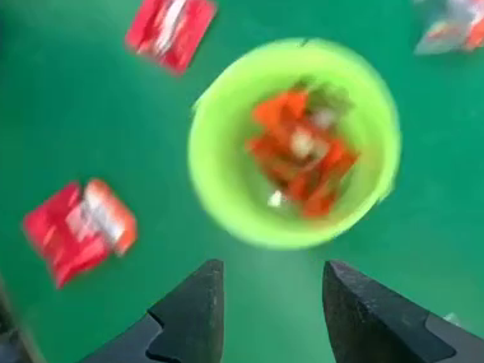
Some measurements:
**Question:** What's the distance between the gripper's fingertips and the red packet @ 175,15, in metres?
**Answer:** 0.394

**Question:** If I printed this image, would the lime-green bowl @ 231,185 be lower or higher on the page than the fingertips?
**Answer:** higher

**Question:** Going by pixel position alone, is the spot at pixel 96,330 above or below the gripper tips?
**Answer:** below

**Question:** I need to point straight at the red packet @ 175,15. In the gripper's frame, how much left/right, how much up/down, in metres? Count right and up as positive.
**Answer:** (-0.083, 0.096)

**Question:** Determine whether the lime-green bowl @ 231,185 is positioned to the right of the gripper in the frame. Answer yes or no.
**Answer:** no

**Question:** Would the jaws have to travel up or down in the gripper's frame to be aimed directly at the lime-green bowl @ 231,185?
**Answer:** down

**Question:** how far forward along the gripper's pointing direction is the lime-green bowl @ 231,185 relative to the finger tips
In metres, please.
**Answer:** 0.251

